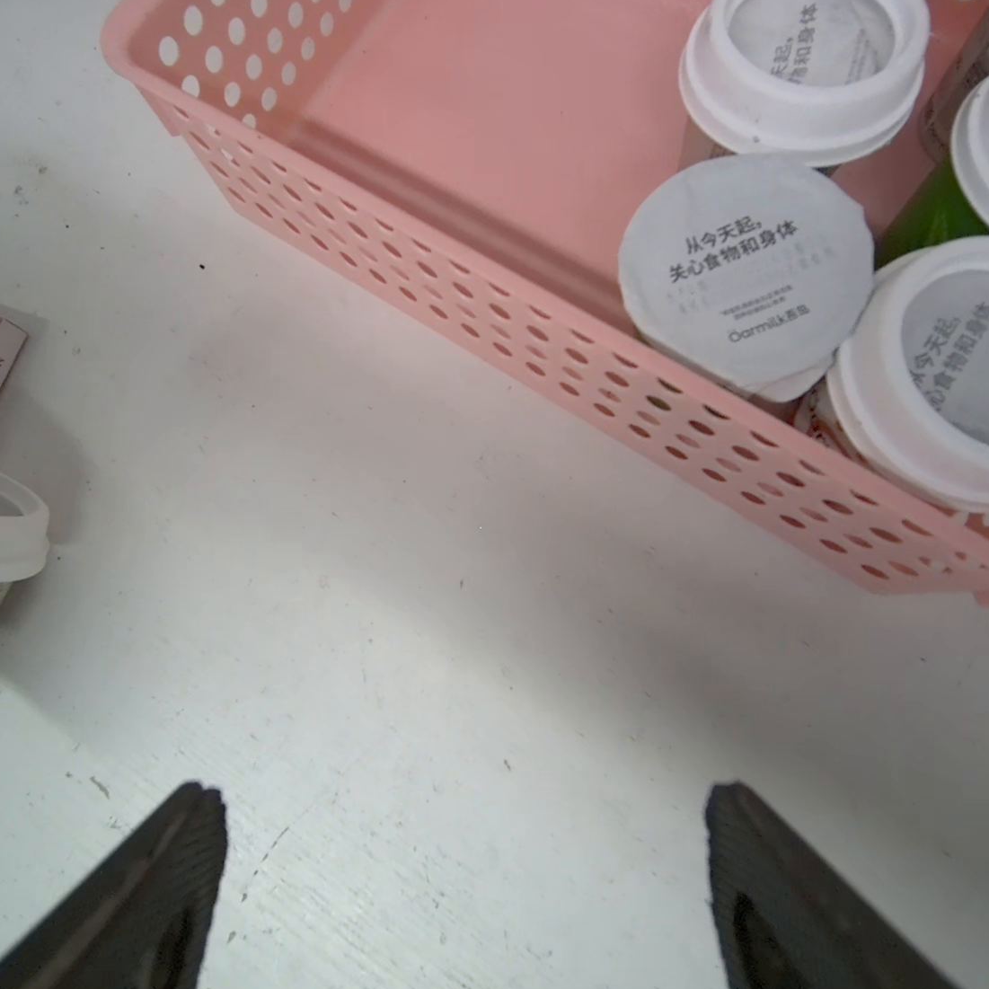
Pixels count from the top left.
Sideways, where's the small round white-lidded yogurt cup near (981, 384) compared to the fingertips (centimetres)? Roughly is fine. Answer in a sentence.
The left/right displacement of the small round white-lidded yogurt cup near (981, 384) relative to the tool tip is 14 cm to the right.
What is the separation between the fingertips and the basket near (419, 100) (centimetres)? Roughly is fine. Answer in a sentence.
The straight-line distance between the gripper tips and the basket near (419, 100) is 29 cm.
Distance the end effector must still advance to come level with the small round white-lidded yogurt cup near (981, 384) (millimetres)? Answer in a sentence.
The along-axis distance from the fingertips to the small round white-lidded yogurt cup near (981, 384) works out to 97 mm.
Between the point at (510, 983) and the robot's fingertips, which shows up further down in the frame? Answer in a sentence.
The point at (510, 983) is further down in the frame.
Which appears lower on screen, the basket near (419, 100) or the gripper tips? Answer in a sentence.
The gripper tips are lower in the picture.
